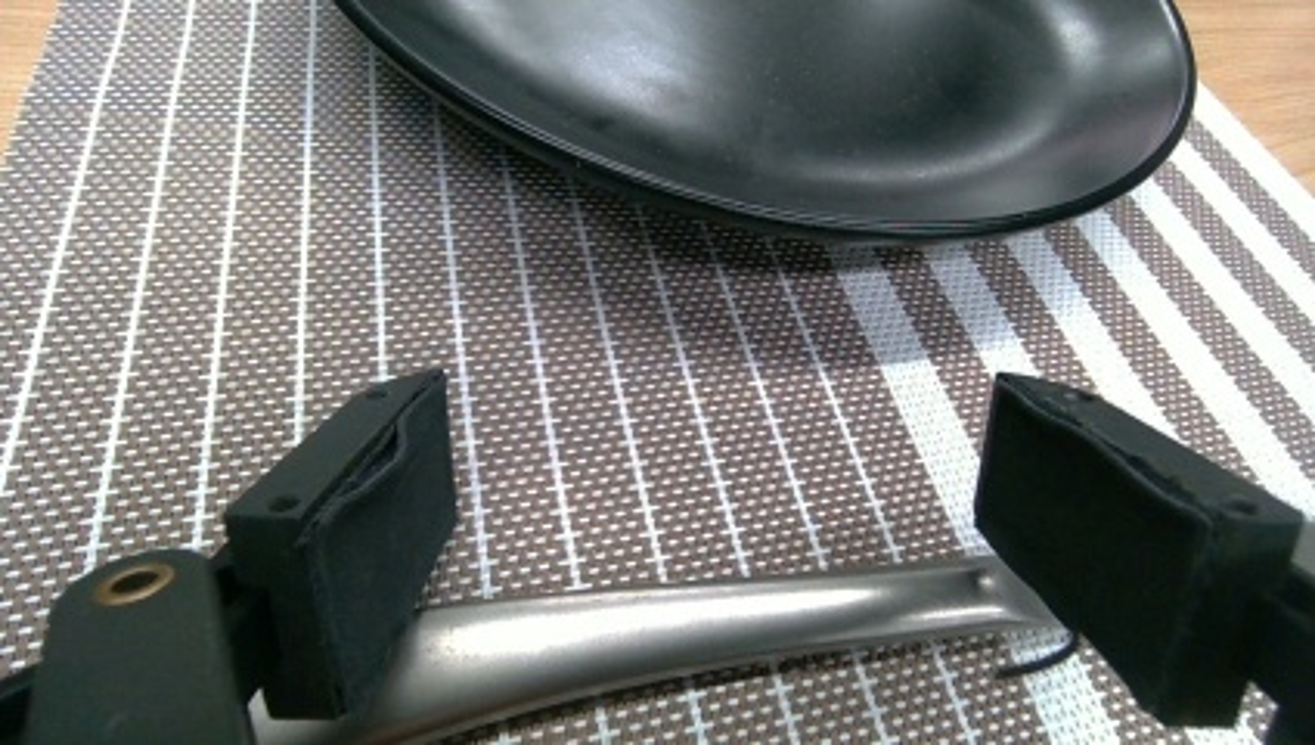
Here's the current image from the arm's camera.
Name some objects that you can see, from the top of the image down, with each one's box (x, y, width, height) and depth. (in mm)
striped woven placemat: [0, 0, 1315, 742], 123 mm
black bowl: [338, 0, 856, 242], 156 mm
silver metal utensil handle: [251, 559, 807, 186], 86 mm

